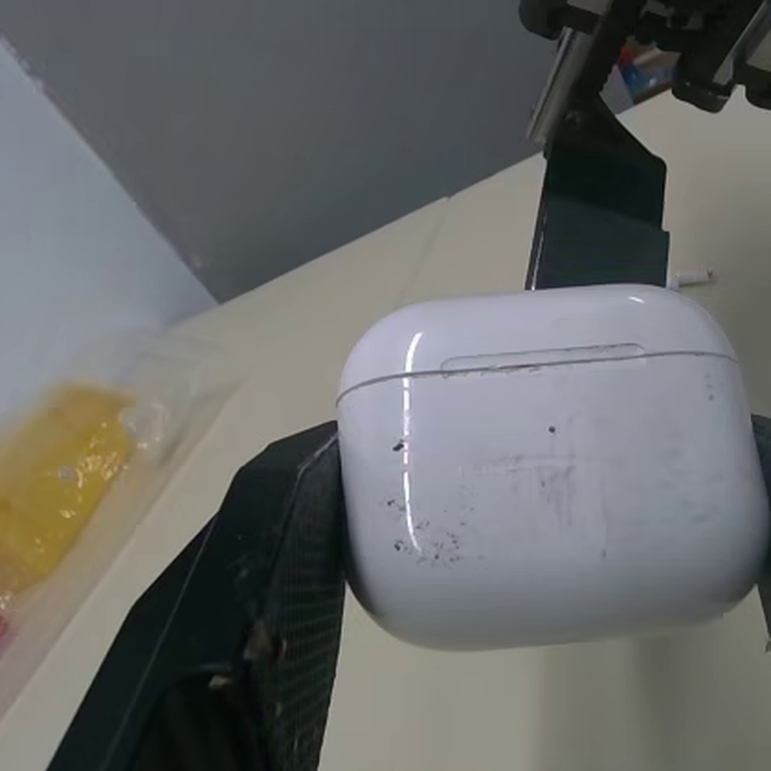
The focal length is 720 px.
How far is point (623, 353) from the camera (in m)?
0.086
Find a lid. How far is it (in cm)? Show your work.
Position in the image: (581, 324)
Opposite edges: (355, 350), (711, 316)
Size in the image = √((711 − 355)² + (350 − 316)²) = 358 px
True size ≈ 4.5 cm
Distance = focal length × true size ÷ size in the image = 720 × 4.5 ÷ 358 = 9.1 cm
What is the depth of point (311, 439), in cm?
9.2
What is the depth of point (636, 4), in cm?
11.9
